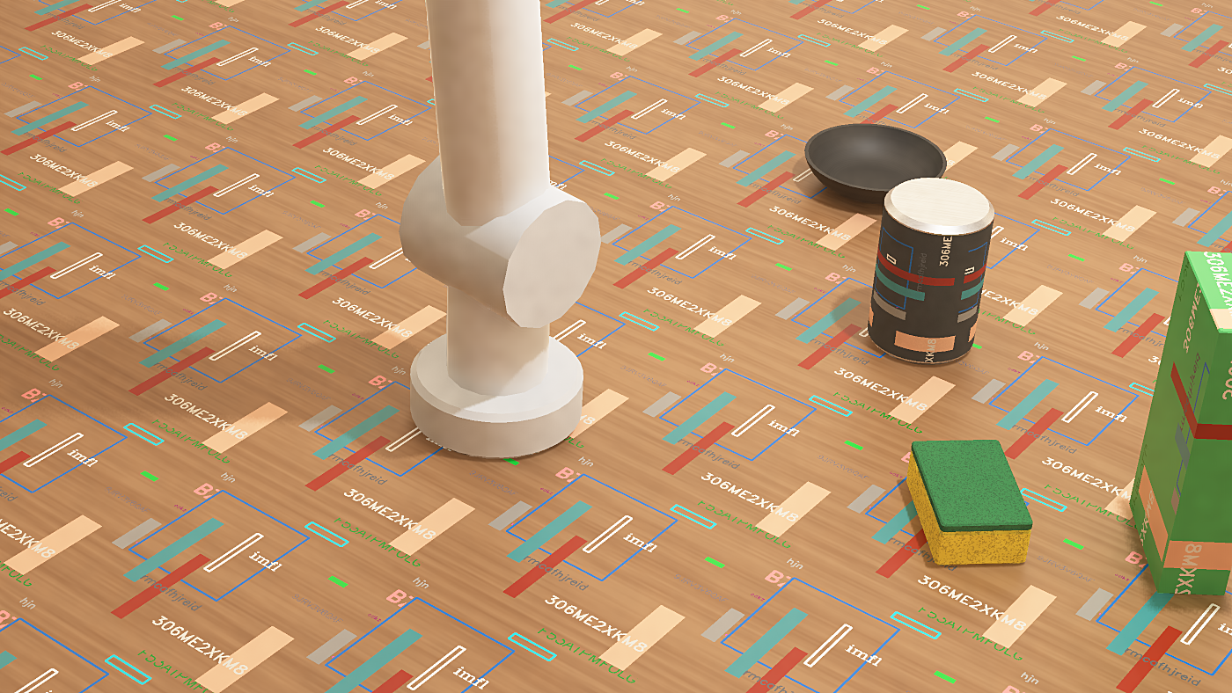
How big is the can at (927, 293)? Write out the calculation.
Actual span ~ 12.7 cm
Edge pixels: (918, 363), (943, 178)
Apparent span = sqrt((943 - 918)**2 + (363 - 178)**2) = 187 px
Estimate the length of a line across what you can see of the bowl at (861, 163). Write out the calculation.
Actual span ~ 10.7 cm
Edge pixels: (808, 163), (946, 163)
Apparent span = 946 - 808 = 138 px
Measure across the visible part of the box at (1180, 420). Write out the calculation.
Actual span ~ 19.1 cm
Edge pixels: (1180, 272), (1180, 593)
Apparent span = 593 - 272 = 321 px
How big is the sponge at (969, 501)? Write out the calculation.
Actual span ~ 6.7 cm
Edge pixels: (914, 503), (1023, 500)
Apparent span = sqrt((1023 - 914)**2 + (503 - 500)**2) = 109 px
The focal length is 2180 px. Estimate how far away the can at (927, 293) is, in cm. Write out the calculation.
Depth = focal length * actual span / apparent span = 2180 * 12.7 / 187 = 148.1 cm
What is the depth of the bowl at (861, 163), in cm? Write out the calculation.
Depth = focal length * actual span / apparent span = 2180 * 10.7 / 138 = 169.0 cm
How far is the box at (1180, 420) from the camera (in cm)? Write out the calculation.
Depth = focal length * actual span / apparent span = 2180 * 19.1 / 321 = 129.7 cm
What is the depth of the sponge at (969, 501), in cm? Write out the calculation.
Depth = focal length * actual span / apparent span = 2180 * 6.7 / 109 = 134.0 cm
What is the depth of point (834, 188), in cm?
166.5
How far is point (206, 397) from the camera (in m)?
1.42
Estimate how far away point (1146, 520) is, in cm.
133.3
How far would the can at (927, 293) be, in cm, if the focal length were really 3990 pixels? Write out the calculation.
Depth = focal length * actual span / apparent span = 3990 * 12.7 / 187 = 271.0 cm
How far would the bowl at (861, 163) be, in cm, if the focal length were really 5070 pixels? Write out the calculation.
Depth = focal length * actual span / apparent span = 5070 * 10.7 / 138 = 393.1 cm
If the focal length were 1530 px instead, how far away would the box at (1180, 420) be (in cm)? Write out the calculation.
Depth = focal length * actual span / apparent span = 1530 * 19.1 / 321 = 91.0 cm
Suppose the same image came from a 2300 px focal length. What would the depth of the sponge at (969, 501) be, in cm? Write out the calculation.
Depth = focal length * actual span / apparent span = 2300 * 6.7 / 109 = 141.4 cm
